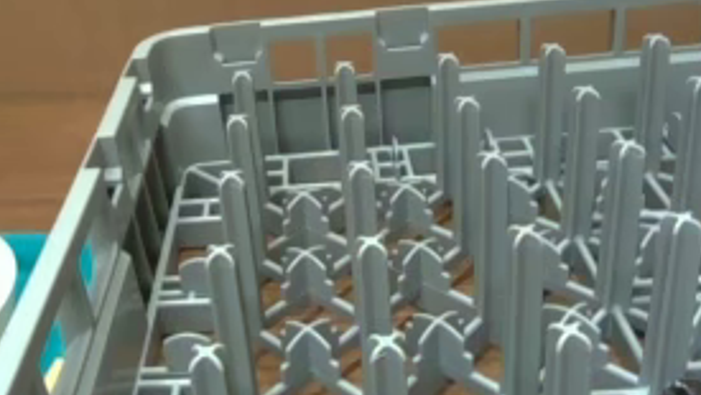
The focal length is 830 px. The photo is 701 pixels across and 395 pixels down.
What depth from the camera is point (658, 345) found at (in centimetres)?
31.1

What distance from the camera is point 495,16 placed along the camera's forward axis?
0.458m

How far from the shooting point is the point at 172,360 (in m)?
0.346

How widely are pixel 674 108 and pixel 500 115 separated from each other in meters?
0.090

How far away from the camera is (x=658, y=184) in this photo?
0.434 m

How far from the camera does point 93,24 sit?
609 mm

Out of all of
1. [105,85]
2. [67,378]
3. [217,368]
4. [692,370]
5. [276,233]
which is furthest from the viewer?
[105,85]

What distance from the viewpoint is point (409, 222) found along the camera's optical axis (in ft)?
1.403

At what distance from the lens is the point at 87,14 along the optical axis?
1.985ft

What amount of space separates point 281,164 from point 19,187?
0.581ft

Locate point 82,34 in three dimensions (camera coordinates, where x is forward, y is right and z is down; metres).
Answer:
(0.614, -0.208, -0.126)

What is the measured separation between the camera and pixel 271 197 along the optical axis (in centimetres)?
45.8

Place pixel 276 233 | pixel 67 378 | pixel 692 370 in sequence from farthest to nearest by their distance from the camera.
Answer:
1. pixel 276 233
2. pixel 692 370
3. pixel 67 378

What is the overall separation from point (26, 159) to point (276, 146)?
0.193m

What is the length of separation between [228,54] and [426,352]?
0.211 metres

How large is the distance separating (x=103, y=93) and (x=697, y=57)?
1.377ft

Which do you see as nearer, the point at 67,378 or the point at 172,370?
the point at 67,378

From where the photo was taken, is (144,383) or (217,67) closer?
(144,383)

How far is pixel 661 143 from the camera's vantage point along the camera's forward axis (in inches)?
17.83

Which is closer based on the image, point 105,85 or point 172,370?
point 172,370

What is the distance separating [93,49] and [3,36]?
0.247 feet

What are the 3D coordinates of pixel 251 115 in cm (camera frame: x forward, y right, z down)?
(46.6, -5.7, -4.7)

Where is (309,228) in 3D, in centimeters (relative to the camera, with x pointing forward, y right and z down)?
(42.5, -2.2, 1.5)
